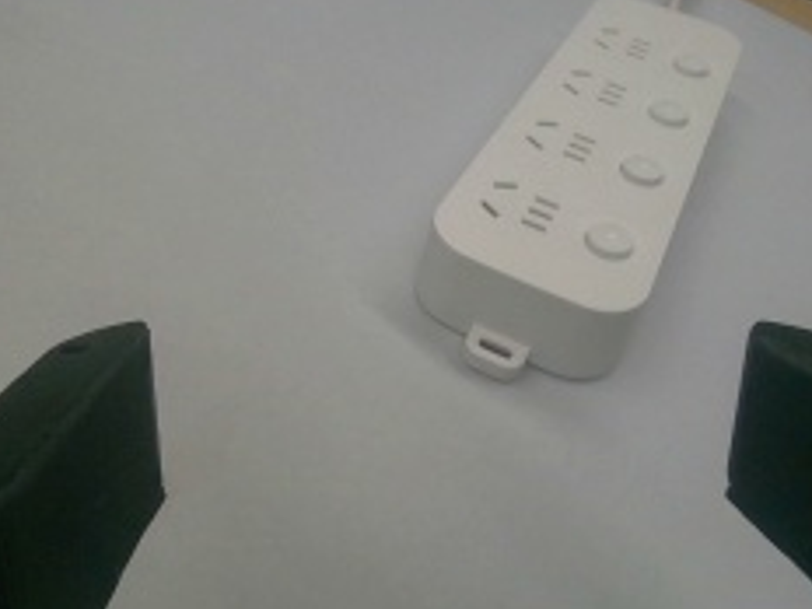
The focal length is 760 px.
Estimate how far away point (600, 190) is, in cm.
24.5
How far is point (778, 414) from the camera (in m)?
0.088
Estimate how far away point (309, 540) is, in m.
0.188
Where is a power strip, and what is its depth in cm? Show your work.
Location: (572, 187)
Edge pixels: (504, 121), (687, 191)
Apparent span = sqrt((687 - 504)^2 + (191 - 121)^2) = 196 px
True span ≈ 6.5 cm
Distance from the camera = focal length * true span / apparent span = 760 * 6.5 / 196 = 25.2 cm
